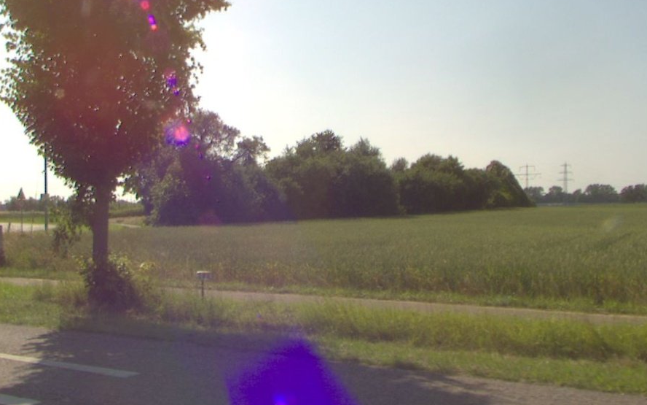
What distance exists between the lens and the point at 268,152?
55.6 m

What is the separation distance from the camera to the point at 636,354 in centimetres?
927

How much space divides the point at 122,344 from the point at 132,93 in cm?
556

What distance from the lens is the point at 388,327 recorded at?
10499mm

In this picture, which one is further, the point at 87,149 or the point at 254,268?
the point at 254,268

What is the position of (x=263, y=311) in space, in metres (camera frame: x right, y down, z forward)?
(-0.98, 1.66, 11.32)

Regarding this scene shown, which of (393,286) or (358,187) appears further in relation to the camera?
(358,187)

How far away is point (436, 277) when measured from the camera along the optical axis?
1599cm

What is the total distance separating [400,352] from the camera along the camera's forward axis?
876cm

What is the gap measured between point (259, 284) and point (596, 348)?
8912 millimetres

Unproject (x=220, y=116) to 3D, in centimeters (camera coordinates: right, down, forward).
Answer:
(-797, -630, 5416)

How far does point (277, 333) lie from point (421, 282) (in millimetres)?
7109

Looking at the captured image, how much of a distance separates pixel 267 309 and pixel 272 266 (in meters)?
6.02

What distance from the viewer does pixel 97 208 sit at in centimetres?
1274

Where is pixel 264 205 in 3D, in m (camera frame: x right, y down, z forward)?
(-4.76, 0.24, 55.95)

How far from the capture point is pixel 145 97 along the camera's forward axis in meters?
12.3

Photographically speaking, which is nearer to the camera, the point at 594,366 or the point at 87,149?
the point at 594,366

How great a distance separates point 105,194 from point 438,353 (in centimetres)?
667

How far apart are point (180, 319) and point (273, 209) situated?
147 feet

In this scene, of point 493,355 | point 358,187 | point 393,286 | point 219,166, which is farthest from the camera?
point 358,187

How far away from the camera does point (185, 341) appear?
9.10 metres

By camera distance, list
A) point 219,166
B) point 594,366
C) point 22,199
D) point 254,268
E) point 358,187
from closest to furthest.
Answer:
point 594,366, point 254,268, point 22,199, point 219,166, point 358,187

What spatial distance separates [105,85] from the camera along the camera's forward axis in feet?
41.4
